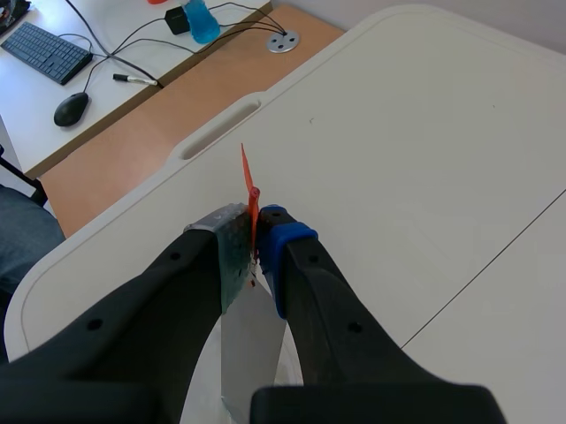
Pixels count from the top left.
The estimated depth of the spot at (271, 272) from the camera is 10.8cm.
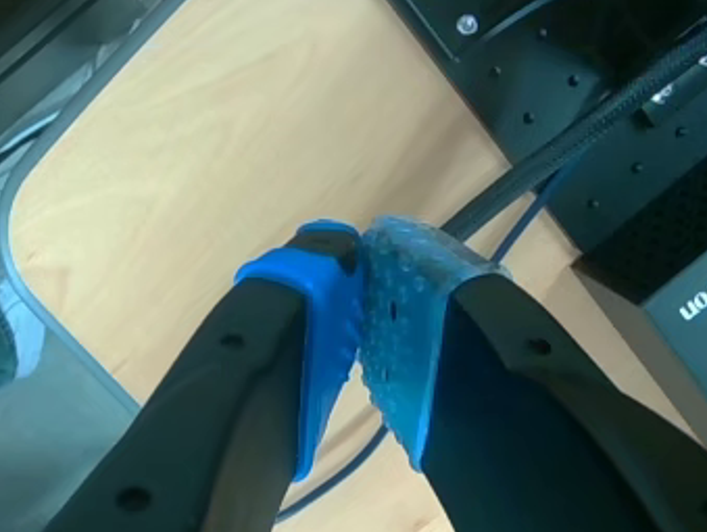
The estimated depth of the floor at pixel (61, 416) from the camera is 120.7cm.
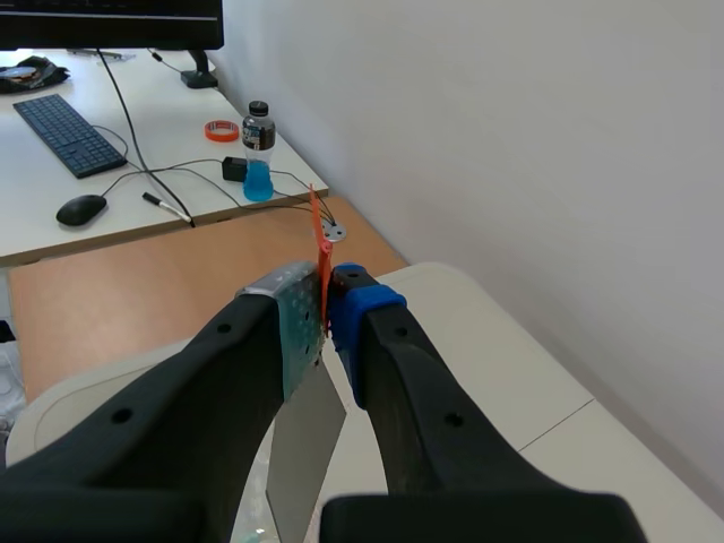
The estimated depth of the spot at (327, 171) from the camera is 116.5cm.
